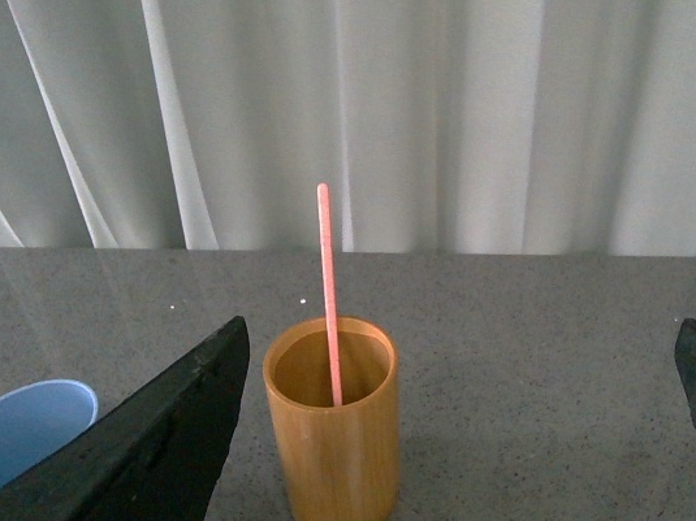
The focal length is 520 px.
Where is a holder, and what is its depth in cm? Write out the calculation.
Position in the image: (329, 444)
Edge pixels: (272, 420), (398, 418)
Apparent span = sqrt((398 - 272)^2 + (420 - 418)^2) = 126 px
Actual span ≈ 7.5 cm
Distance = focal length * actual span / apparent span = 520 * 7.5 / 126 = 31.0 cm
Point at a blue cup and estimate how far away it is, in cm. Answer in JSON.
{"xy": [33, 419], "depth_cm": 32.4}
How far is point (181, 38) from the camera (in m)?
0.505
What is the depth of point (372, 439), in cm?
30.3
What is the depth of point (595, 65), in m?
0.533
